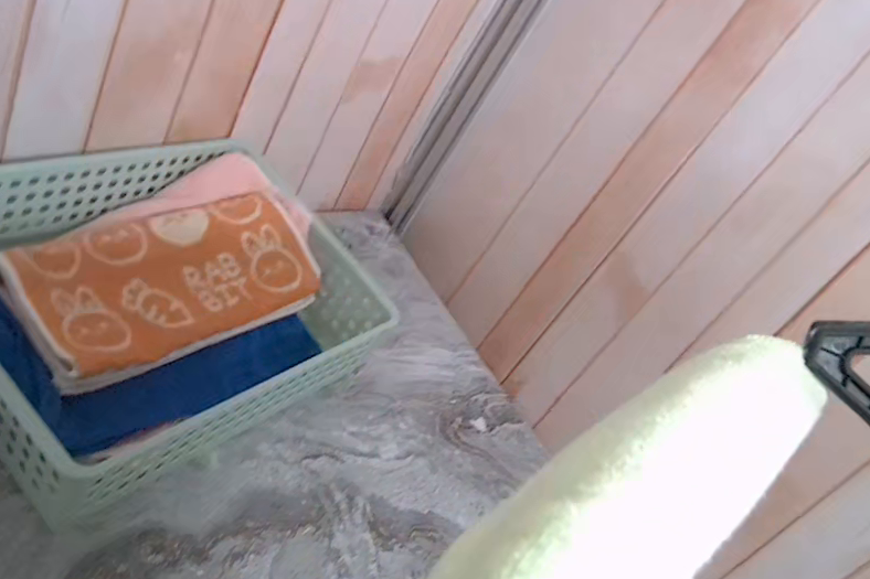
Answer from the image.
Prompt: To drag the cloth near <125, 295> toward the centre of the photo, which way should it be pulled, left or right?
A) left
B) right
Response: B

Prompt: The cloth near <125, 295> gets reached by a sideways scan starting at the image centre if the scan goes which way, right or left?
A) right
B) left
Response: B

